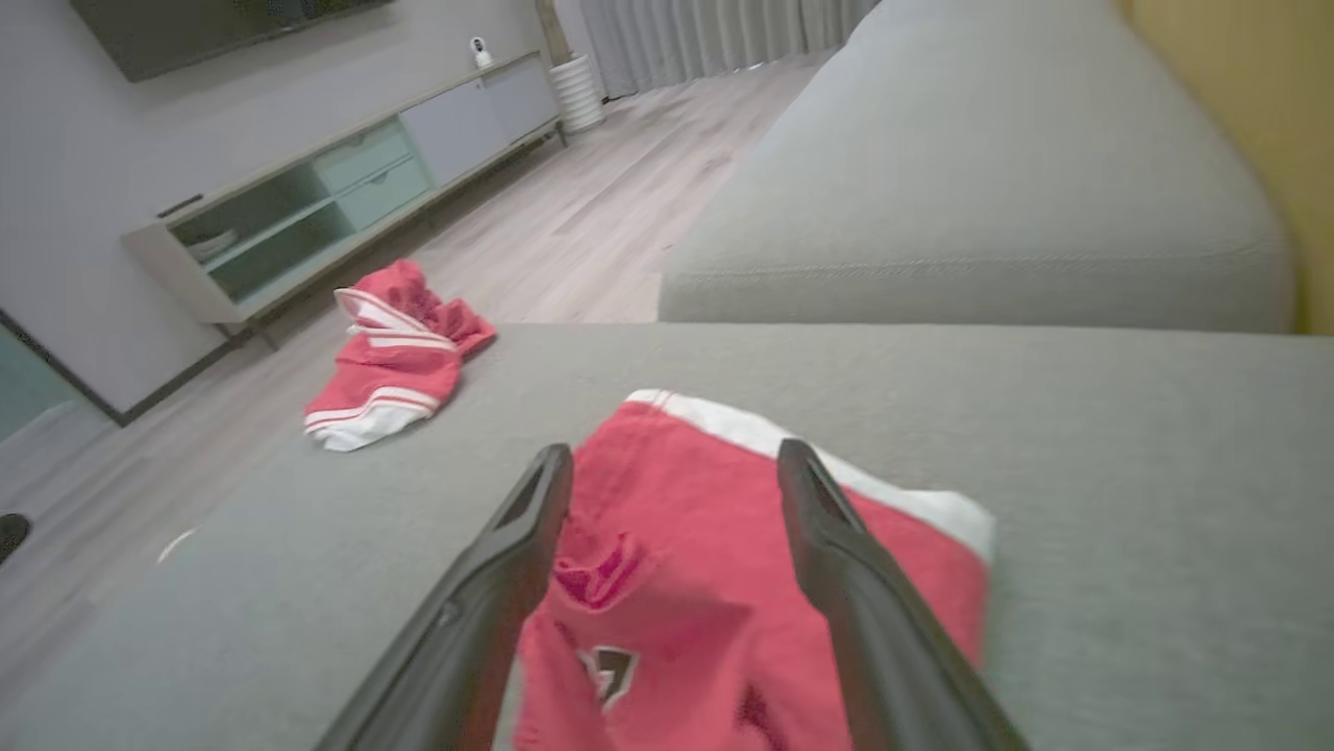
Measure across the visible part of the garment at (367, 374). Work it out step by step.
Actual size ≈ 16.8 cm
Edges: (316, 439), (432, 293)
Apparent size = sqrt((432 - 316)^2 + (439 - 293)^2) = 186 px
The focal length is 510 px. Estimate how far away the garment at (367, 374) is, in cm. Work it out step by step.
Depth = focal length * actual size / apparent size = 510 * 16.8 / 186 = 46.1 cm
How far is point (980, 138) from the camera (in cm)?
52.9
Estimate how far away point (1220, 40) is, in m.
0.535
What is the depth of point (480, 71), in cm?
241.9
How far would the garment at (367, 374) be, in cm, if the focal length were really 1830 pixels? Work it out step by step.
Depth = focal length * actual size / apparent size = 1830 * 16.8 / 186 = 165.3 cm
